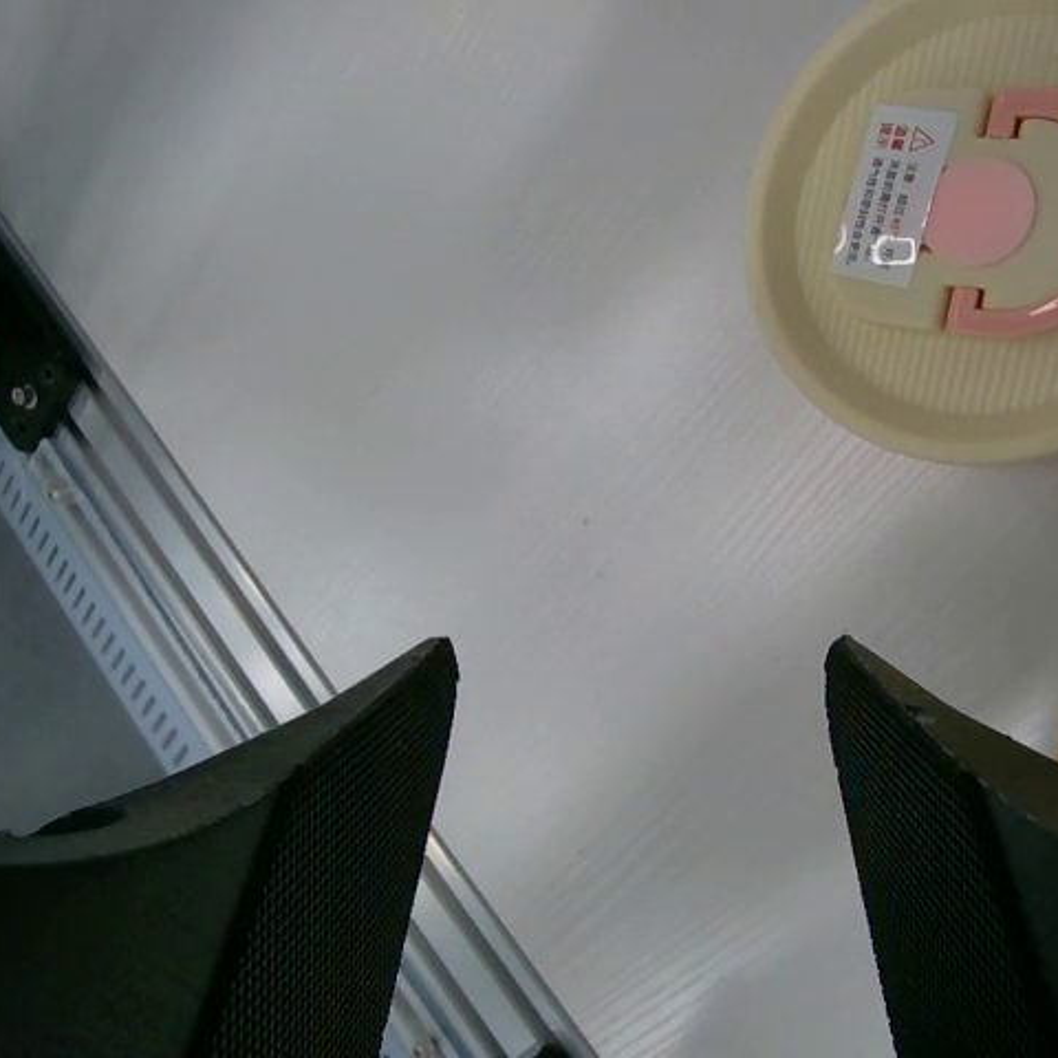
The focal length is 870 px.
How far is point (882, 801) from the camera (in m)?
0.112
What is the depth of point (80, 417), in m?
0.461
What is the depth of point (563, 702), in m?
0.342
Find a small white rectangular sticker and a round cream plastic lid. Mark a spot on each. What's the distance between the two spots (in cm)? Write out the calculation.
Small white rectangular sticker: at (909, 142), depth ≈ 19.9 cm
Round cream plastic lid: at (968, 353), depth ≈ 20.3 cm
Difference across the image ≈ 5.1 cm
Depth difference = 20.3 - 19.9 = 0.4 cm
Total distance = √(difference across the image² + depth difference²) = √(5.1² + 0.4²) = 5.1 cm
